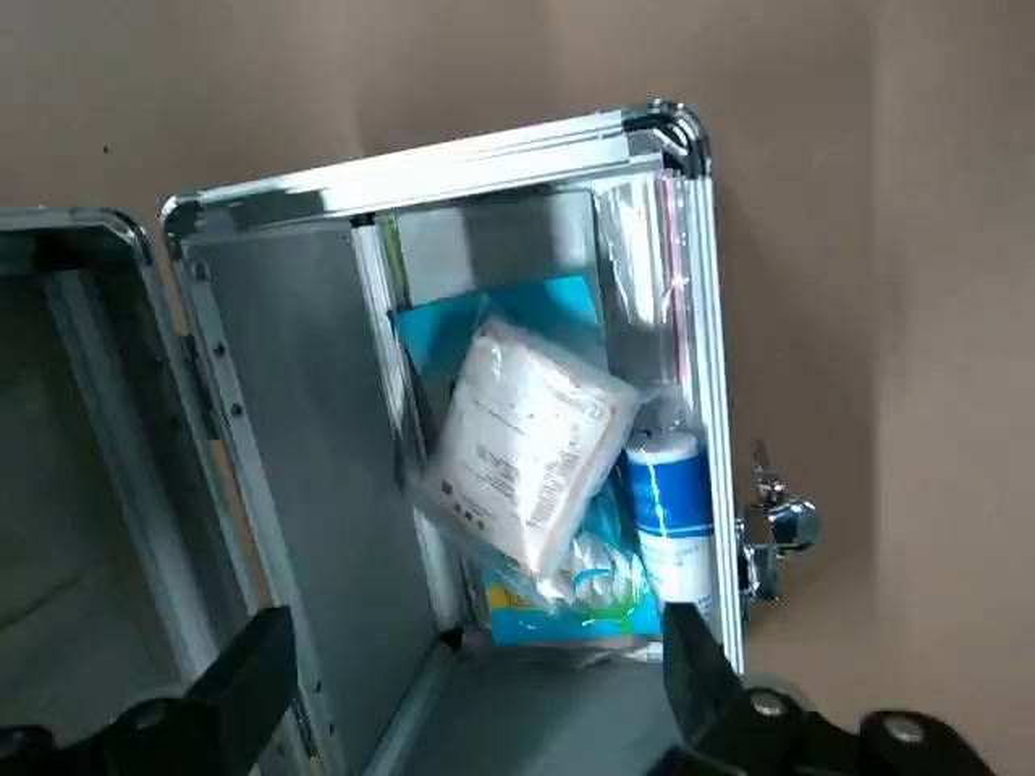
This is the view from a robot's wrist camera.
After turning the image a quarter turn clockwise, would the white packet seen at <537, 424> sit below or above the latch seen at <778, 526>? Above
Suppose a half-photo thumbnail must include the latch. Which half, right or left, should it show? Right
